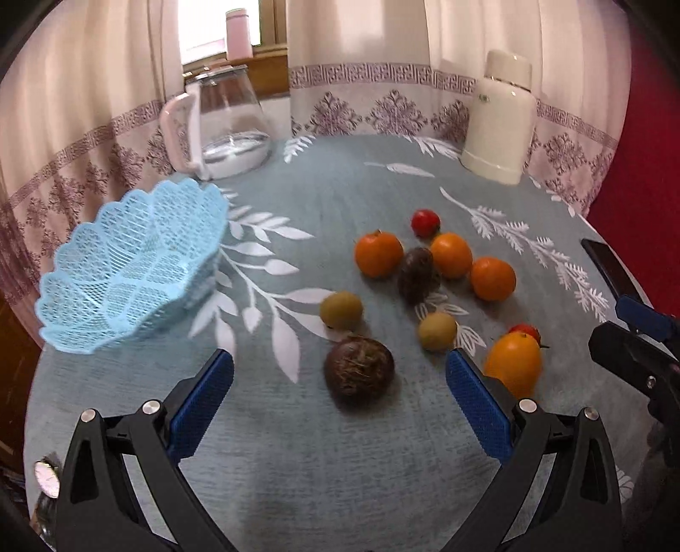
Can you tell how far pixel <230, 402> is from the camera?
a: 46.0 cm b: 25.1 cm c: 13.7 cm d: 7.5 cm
c: 13.7 cm
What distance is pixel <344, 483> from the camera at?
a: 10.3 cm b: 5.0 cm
a: 10.3 cm
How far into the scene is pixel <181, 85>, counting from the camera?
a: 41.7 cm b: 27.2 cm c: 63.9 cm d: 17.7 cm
a: 41.7 cm
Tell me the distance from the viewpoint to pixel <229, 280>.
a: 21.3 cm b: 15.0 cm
a: 21.3 cm
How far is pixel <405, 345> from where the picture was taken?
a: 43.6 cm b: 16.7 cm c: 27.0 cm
b: 16.7 cm
